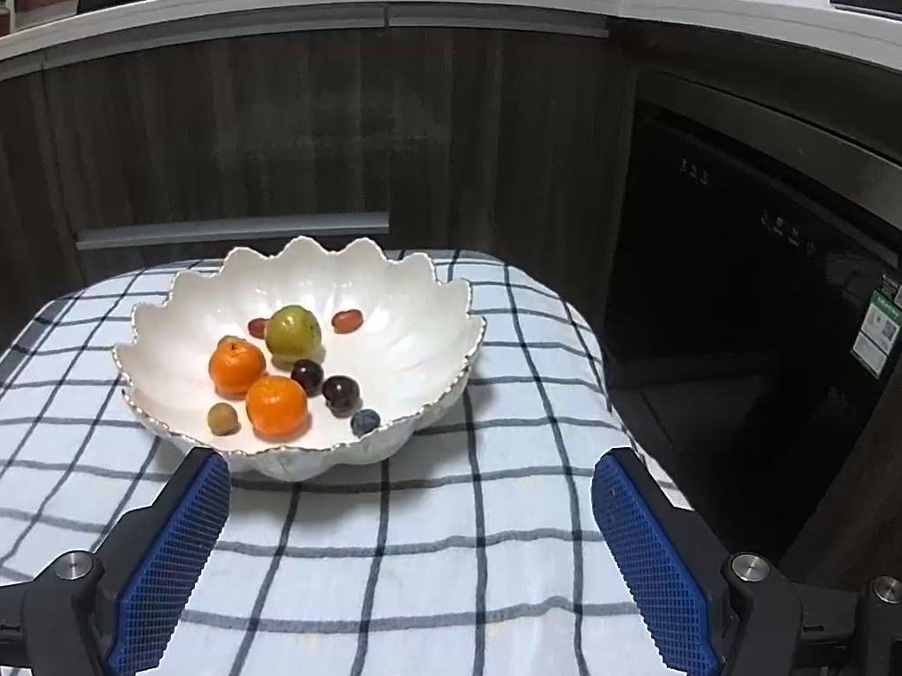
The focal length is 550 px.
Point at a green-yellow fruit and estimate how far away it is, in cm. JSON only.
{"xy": [292, 335], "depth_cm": 43.6}
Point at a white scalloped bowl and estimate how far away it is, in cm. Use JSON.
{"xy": [410, 355], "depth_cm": 46.1}
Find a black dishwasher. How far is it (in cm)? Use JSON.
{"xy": [776, 251], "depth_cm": 49.4}
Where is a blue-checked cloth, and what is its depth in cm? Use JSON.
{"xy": [410, 649], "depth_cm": 24.2}
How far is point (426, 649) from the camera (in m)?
0.242
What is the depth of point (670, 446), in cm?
76.2
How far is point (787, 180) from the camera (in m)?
0.467
